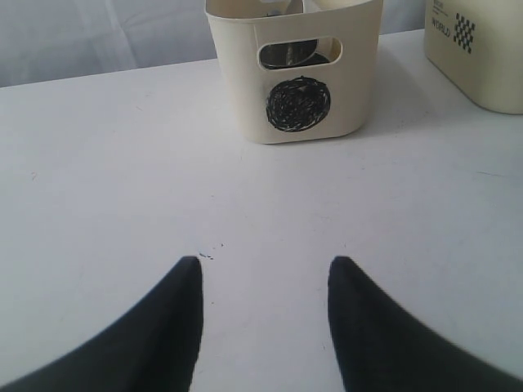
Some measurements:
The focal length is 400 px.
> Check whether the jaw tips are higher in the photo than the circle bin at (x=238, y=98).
no
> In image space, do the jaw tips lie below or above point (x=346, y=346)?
above
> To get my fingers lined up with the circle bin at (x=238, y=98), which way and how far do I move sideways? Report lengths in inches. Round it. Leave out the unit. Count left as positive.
+1
